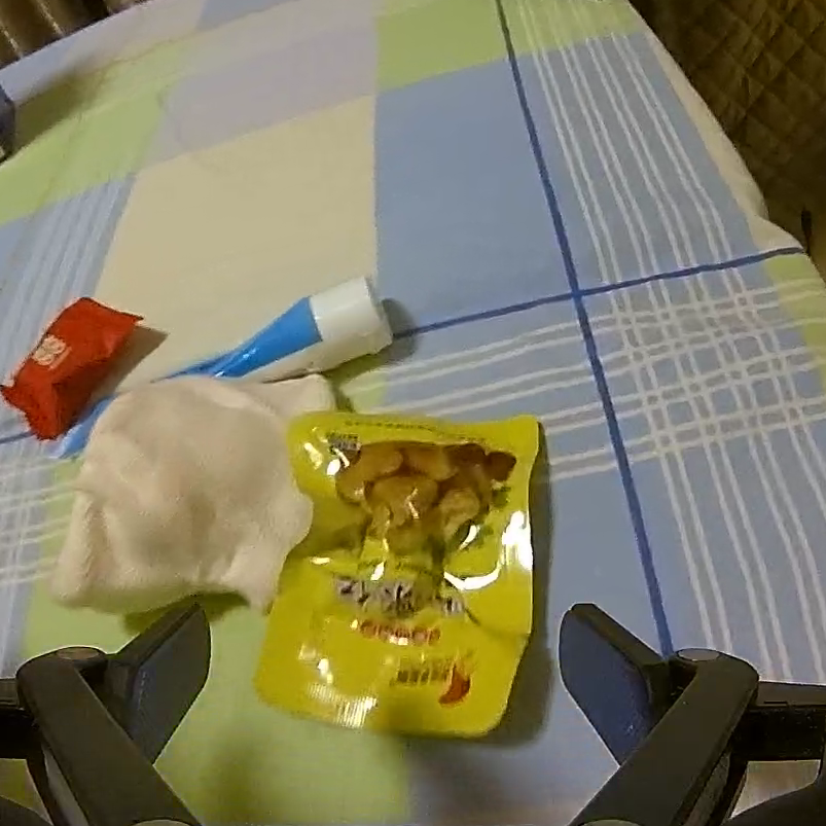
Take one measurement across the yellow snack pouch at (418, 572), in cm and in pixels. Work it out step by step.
Real size: about 7.5 cm
Edge pixels: (285, 566), (532, 578)
Size in pixels = sqrt((532 - 285)^2 + (578 - 566)^2) = 247 px
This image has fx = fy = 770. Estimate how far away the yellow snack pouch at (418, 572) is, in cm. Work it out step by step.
Depth = focal length * real size / size in pixels = 770 * 7.5 / 247 = 23.4 cm
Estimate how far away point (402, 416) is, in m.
0.27
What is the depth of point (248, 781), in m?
0.21
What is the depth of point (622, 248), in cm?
28.1
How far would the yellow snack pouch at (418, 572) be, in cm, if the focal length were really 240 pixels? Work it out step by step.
Depth = focal length * real size / size in pixels = 240 * 7.5 / 247 = 7.3 cm
